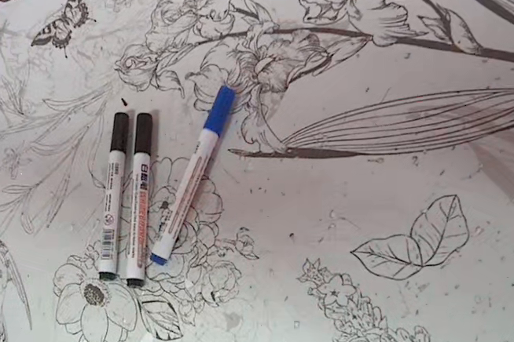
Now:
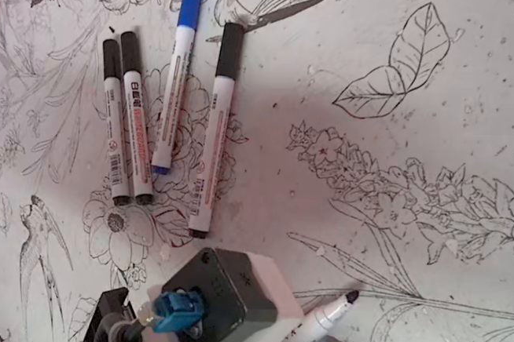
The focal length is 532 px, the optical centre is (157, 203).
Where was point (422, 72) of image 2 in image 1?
[440, 253]
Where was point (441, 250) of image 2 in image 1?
out of view
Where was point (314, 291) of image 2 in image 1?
out of view
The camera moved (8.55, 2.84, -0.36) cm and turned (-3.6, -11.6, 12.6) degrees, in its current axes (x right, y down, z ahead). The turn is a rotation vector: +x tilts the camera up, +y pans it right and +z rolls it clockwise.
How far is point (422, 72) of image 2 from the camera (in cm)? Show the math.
In image 1: (440, 253)
Lens distortion: small, but non-square pixels can throw off triangulation
Depth ≈ 26.8 cm
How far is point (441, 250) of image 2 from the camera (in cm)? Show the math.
In image 1: out of view, so can't triangulate
Depth ≈ 25.4 cm
